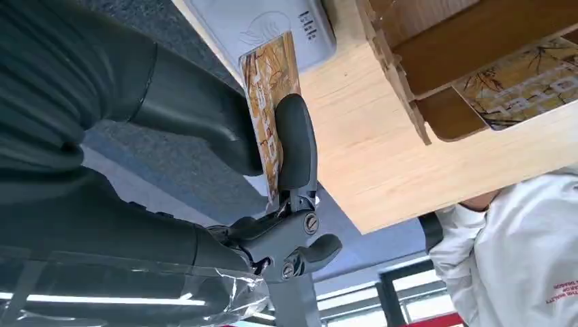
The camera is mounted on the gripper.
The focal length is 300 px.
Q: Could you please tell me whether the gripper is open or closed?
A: The gripper is closed on a patterned card.
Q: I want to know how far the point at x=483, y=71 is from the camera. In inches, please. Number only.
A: 6.4
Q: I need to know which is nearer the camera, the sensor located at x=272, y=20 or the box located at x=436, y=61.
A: box
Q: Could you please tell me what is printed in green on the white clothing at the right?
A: The print is red, not green.
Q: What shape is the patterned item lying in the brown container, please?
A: It looks flat and rectangular, with a rounded corner.
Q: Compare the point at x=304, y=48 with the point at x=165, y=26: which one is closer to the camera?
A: point at x=304, y=48
